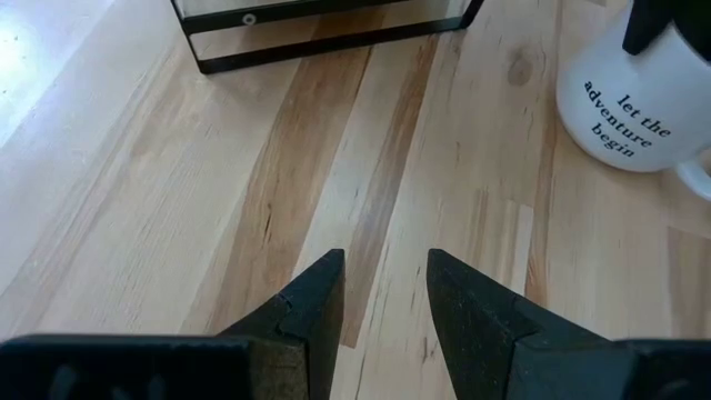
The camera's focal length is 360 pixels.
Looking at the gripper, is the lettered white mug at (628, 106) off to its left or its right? Right.
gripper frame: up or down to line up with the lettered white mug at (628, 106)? Up.
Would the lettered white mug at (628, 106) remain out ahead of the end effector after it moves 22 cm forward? Nope.
